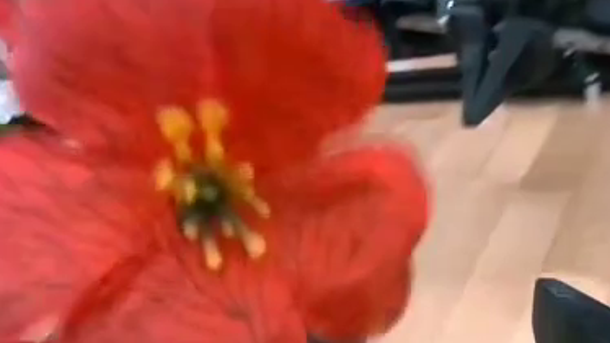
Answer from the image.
From this vantage point, how far off is the spot at <441, 335>?
a: 615 mm
b: 170 mm
c: 89 mm
d: 323 mm
d
The spot at <449, 327> — depth?
a: 496 mm
b: 327 mm
b
If I'm looking through this camera, how far away is the spot at <548, 23>?
a: 349 mm
b: 238 mm
c: 513 mm
a
